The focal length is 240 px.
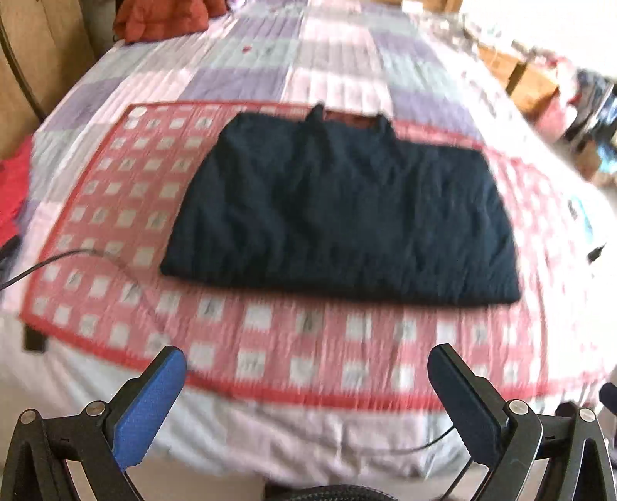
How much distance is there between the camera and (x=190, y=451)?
0.850 feet

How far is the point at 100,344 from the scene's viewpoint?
31.5cm

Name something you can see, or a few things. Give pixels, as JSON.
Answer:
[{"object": "thin black cable", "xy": [67, 254]}]
